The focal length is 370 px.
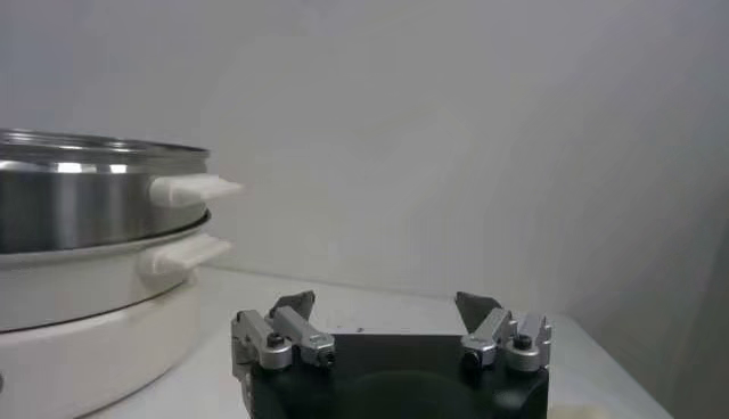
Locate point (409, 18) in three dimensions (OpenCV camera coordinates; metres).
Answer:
(0.062, -0.294, 0.568)

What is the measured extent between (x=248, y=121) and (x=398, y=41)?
0.916 ft

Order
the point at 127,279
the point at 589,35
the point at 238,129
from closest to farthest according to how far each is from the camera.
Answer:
the point at 127,279 < the point at 589,35 < the point at 238,129

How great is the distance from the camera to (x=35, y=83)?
66.3cm

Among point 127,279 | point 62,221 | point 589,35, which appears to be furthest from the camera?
point 589,35

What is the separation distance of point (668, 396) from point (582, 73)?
1.761 ft

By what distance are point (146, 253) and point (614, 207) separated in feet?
2.026

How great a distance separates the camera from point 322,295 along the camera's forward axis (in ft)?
1.998

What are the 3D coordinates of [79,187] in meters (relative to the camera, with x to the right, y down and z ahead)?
(-0.202, -0.017, 0.258)

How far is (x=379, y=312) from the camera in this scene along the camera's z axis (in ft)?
1.886

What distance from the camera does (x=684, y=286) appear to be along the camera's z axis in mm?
572

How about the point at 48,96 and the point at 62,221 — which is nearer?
the point at 62,221

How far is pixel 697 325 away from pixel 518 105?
1.455 ft

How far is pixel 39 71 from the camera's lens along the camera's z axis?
0.659 m

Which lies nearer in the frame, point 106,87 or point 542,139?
point 542,139

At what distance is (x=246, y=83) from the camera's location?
2.052 ft

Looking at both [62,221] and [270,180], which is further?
[270,180]

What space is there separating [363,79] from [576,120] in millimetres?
331

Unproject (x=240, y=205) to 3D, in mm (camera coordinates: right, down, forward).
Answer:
(-225, -10, 655)

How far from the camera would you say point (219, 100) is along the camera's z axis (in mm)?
635

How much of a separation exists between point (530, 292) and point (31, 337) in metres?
0.609

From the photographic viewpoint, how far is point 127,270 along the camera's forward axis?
0.294 m

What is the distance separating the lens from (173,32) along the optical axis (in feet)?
2.049
